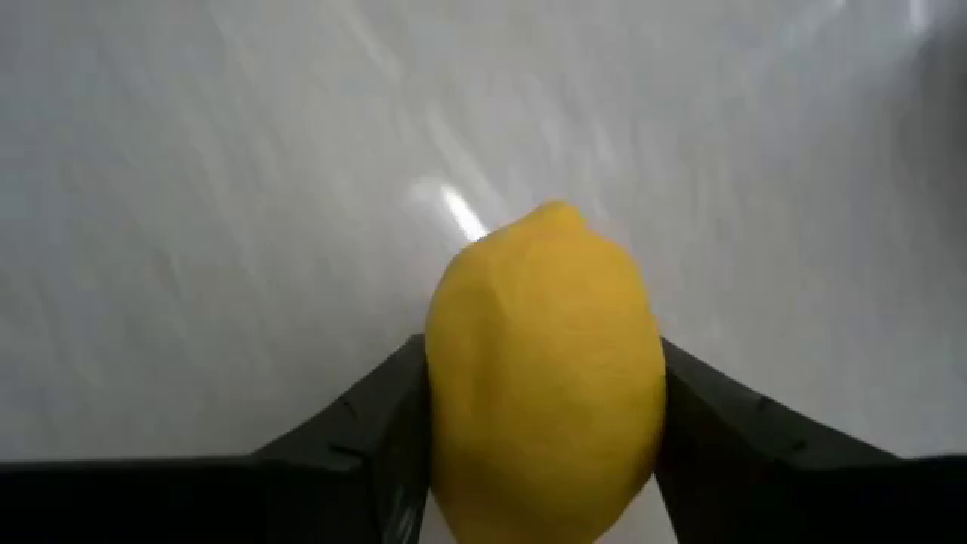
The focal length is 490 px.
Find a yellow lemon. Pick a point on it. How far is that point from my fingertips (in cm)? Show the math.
Where the fingertips would meet: pixel (535, 360), depth ≈ 10.9 cm
Yellow lemon: pixel (546, 360), depth ≈ 7.6 cm
Forward = object depth - fingertip depth = 7.6 - 10.9 = -3.3 cm
Right of the fingertips ≈ -0.2 cm
Down from the fingertips ≈ -0.6 cm
Straight-line distance = √(forward² + right² + down²) = √((-3.3)² + (-0.2)² + (-0.6)²) = 3.4 cm
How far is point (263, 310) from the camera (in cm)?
12.8
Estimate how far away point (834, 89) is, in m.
0.155
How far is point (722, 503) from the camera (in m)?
0.072
